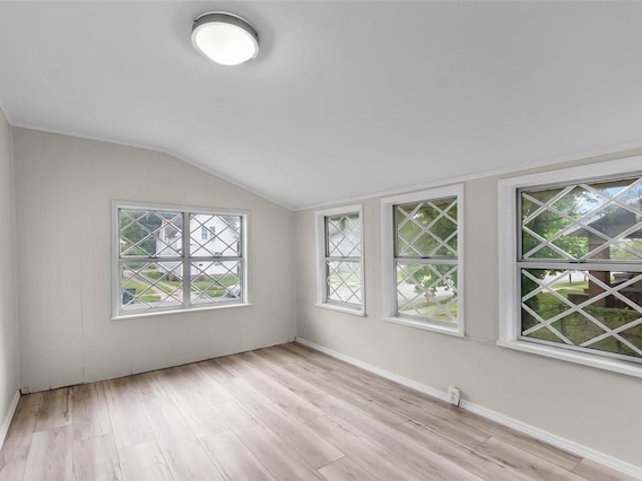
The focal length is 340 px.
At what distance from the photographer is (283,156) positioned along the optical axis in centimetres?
335

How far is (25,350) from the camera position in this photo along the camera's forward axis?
3.10m

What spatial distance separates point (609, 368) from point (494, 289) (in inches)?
32.2

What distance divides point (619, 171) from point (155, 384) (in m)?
4.20

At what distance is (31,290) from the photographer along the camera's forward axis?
3.13 m

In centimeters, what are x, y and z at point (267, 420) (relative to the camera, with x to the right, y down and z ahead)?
(-43, 145, 269)

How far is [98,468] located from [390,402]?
220 cm

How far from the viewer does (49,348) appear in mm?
3198

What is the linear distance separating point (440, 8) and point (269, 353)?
3964 mm

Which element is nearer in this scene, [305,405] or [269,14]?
[269,14]

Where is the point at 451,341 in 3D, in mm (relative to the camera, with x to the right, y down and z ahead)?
(1138, 883, 2967)

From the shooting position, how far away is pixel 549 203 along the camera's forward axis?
2.52m

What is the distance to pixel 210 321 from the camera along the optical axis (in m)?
4.16

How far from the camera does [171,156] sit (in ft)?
12.9

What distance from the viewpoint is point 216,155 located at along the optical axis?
3.68 m

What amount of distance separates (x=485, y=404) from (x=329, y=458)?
137 centimetres

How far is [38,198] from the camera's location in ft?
10.5

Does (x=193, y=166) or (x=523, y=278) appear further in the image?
(x=193, y=166)

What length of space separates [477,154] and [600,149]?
714 mm

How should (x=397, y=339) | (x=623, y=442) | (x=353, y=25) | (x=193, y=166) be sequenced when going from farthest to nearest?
(x=193, y=166)
(x=397, y=339)
(x=623, y=442)
(x=353, y=25)

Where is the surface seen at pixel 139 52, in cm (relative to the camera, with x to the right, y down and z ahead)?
(-113, -117, 206)

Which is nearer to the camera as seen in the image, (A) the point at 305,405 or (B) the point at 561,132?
(B) the point at 561,132

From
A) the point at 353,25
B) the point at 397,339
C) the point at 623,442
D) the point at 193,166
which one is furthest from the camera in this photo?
the point at 193,166
